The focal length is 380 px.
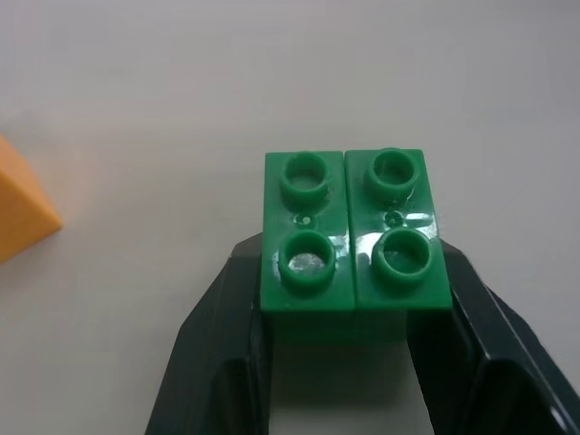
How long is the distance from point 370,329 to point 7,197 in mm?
91

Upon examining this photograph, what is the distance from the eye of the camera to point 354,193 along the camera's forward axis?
0.254 ft

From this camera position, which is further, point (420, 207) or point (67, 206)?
point (67, 206)

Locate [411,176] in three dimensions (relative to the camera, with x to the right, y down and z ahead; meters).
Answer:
(0.025, -0.008, 0.077)

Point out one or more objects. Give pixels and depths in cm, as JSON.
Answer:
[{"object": "cube", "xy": [351, 237], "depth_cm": 7.4}]

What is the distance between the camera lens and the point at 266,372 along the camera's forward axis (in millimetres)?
71

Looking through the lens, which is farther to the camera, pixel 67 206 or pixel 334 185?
pixel 67 206

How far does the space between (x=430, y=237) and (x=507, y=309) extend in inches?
0.71

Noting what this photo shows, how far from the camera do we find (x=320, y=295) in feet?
0.222

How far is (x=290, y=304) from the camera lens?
0.219 ft

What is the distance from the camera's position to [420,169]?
80 millimetres

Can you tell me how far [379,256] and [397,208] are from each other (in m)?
0.013

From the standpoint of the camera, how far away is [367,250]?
2.82 inches

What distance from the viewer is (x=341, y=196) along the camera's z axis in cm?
7.7

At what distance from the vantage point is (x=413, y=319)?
71 mm

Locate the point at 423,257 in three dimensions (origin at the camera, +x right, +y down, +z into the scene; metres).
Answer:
(0.024, 0.007, 0.068)
